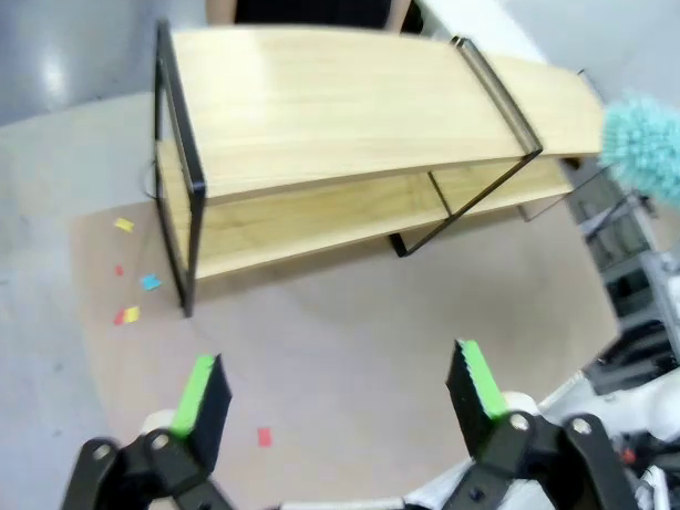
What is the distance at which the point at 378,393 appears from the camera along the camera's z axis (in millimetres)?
636

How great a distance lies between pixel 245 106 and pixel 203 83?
46 millimetres

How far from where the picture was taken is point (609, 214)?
1.630 m

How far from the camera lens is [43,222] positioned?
1.137 metres

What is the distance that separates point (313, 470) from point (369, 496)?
0.103 meters

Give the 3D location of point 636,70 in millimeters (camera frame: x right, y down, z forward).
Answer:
(1951, -1219, 1930)

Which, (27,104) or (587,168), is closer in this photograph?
(27,104)

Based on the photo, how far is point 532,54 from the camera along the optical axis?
4.625 feet

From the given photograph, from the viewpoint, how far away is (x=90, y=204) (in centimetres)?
122.8

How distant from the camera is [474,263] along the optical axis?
0.818 m

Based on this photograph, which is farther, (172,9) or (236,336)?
(172,9)

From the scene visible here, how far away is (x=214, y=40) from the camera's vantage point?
0.347 metres

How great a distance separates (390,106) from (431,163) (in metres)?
0.074

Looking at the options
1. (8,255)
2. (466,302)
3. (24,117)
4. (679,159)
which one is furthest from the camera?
(24,117)

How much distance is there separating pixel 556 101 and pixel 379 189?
34.4 centimetres

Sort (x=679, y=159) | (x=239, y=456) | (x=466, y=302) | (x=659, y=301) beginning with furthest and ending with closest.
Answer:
1. (x=659, y=301)
2. (x=466, y=302)
3. (x=239, y=456)
4. (x=679, y=159)

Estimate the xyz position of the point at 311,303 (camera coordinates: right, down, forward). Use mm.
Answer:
(-46, 80, 654)

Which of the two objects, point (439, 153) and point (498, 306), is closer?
point (439, 153)

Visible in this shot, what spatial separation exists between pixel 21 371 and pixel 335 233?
1.133 metres

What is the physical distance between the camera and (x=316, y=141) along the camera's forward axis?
34.4 centimetres

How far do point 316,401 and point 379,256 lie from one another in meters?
0.286

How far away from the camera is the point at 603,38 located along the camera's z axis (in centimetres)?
185.3

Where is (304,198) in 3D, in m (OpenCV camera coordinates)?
(-0.048, -0.075, 0.532)
